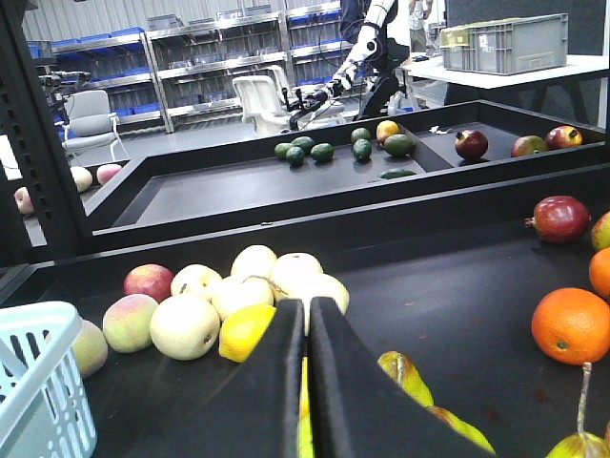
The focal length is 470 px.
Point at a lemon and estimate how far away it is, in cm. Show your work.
Pixel: (244, 326)
Edge pixels: (225, 357), (258, 303)
Apparent span = √((258 - 225)² + (357 - 303)²) = 63 px
Real span ≈ 7.6 cm
Distance = focal length · real span / apparent span = 470 · 7.6 / 63 = 56.7 cm
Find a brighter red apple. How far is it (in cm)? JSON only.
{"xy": [149, 279], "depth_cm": 72.6}
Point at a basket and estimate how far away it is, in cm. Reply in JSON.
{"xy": [45, 414], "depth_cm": 40.9}
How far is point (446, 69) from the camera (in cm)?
276.5
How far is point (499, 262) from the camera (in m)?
0.730
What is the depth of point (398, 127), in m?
1.538
